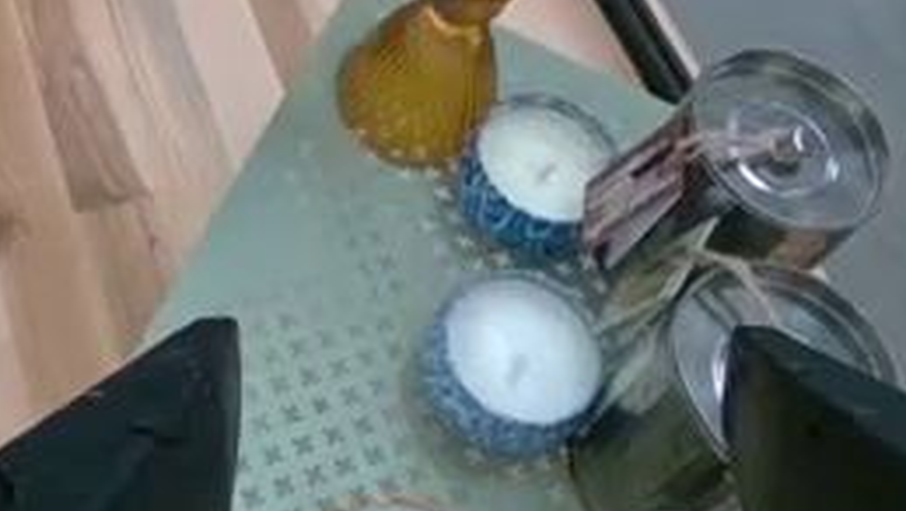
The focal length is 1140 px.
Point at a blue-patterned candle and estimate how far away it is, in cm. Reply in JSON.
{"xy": [512, 358], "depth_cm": 38.7}
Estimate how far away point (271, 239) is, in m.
0.424
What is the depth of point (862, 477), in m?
0.080
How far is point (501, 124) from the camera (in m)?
0.438
